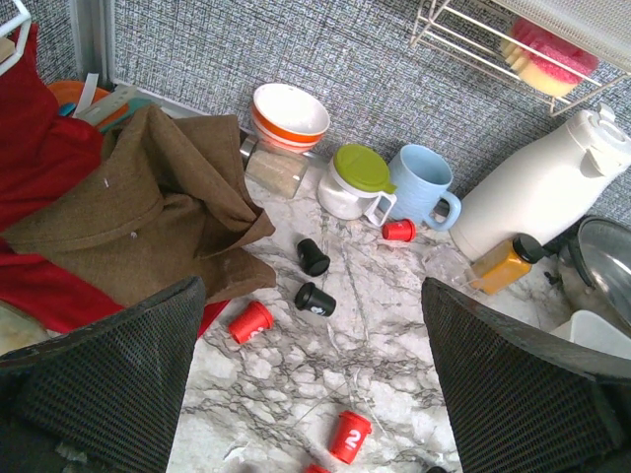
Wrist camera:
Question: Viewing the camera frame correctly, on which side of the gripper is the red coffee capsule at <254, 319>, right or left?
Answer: Left.

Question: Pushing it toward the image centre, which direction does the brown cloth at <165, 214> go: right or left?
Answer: Right.

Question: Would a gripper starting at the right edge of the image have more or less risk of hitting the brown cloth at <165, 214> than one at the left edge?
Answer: Less.

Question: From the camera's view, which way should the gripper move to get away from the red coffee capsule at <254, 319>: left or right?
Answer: Right.

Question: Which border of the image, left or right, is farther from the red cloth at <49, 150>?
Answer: Right.

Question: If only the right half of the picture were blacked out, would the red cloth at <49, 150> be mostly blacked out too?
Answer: No.

